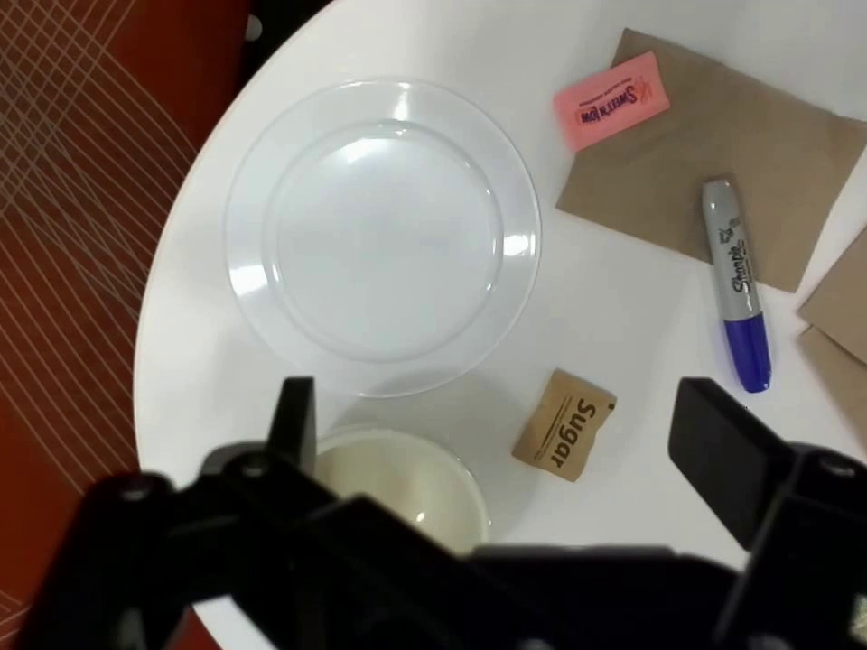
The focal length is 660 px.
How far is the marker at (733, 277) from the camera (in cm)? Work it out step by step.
Real span ≈ 13.6 cm
Endpoints: (713, 180), (758, 391)
Apparent span = √((758 − 713)² + (391 − 180)²) = 216 px
Distance = focal length × real span ÷ apparent span = 660 × 13.6 ÷ 216 = 41.6 cm
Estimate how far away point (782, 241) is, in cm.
41.0
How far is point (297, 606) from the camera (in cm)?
9.8
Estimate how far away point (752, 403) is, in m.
0.435
